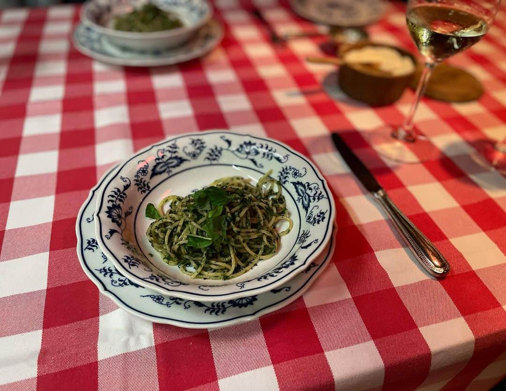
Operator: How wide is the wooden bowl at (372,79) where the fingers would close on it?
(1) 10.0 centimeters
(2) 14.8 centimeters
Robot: (1) 10.0 centimeters
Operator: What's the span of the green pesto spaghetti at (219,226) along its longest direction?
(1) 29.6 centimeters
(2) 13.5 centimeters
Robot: (2) 13.5 centimeters
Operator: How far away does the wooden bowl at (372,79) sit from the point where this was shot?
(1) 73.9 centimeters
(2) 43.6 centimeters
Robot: (1) 73.9 centimeters
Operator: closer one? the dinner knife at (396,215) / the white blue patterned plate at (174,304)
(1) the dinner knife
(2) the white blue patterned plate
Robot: (2) the white blue patterned plate
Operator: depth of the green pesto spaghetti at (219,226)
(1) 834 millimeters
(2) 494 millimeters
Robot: (2) 494 millimeters
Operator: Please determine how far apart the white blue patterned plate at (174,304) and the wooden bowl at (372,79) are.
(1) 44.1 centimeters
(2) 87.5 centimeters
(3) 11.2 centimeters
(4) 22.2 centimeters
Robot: (1) 44.1 centimeters
